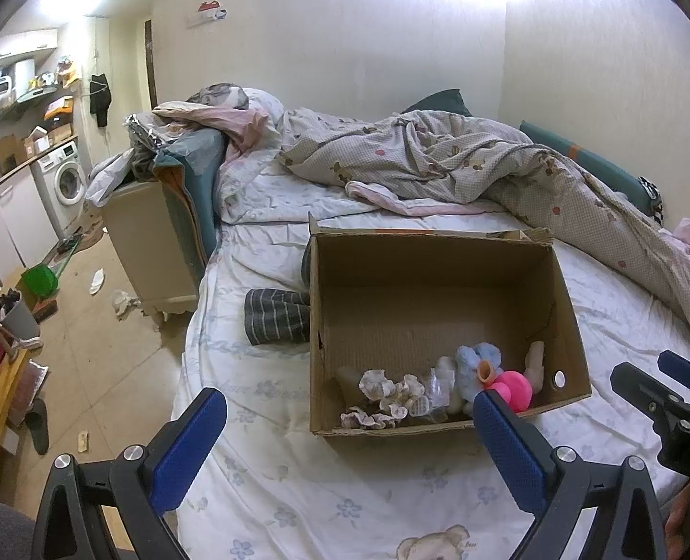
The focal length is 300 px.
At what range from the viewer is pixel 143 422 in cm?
70.1

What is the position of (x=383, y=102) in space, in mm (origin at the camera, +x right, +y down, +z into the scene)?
(219, -1037, 1488)

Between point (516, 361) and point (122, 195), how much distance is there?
95.8cm

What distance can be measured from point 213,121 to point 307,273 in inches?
19.26

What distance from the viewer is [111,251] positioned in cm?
145.7

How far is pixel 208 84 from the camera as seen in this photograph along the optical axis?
125.1 cm

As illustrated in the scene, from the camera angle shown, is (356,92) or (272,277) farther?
(356,92)

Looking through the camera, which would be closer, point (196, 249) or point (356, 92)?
point (196, 249)

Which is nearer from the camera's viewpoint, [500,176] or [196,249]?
[196,249]

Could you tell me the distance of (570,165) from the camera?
553 mm

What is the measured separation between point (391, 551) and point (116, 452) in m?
0.923

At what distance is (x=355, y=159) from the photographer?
754 mm

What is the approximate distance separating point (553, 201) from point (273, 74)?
147.6 centimetres

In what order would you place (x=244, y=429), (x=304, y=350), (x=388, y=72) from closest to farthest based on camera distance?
(x=244, y=429), (x=304, y=350), (x=388, y=72)

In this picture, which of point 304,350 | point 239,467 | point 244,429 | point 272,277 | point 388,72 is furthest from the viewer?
point 388,72

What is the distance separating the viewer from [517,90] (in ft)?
4.281

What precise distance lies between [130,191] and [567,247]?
1.173m

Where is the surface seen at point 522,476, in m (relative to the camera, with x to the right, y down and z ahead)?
(0.052, 0.056, 0.060)

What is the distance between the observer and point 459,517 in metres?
0.200

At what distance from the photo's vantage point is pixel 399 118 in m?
0.846

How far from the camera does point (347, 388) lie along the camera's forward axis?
0.977ft

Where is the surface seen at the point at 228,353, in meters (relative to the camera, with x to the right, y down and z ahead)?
(-0.151, 0.094, 0.355)

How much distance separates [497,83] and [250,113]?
1687 millimetres
